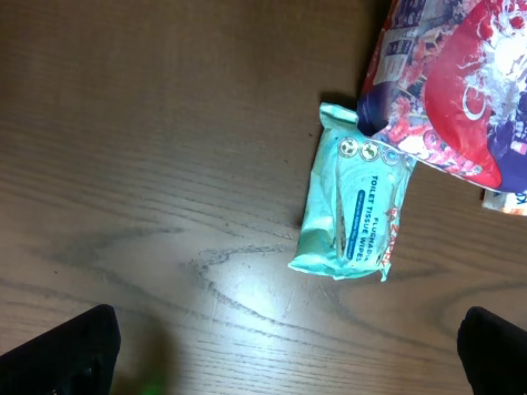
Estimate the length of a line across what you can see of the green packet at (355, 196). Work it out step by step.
True size ≈ 6.5 cm
Endpoints: (310, 187), (401, 205)
Size in the image = √((401 − 310)² + (205 − 187)²) = 93 px
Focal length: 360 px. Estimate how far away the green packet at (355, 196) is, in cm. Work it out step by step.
Depth = focal length × true size / size in the image = 360 × 6.5 / 93 = 25.2 cm
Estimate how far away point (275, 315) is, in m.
0.307
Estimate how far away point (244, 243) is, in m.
0.288
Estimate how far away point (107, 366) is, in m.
0.096
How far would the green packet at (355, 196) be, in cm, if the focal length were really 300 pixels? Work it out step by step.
Depth = focal length × true size / size in the image = 300 × 6.5 / 93 = 21.0 cm
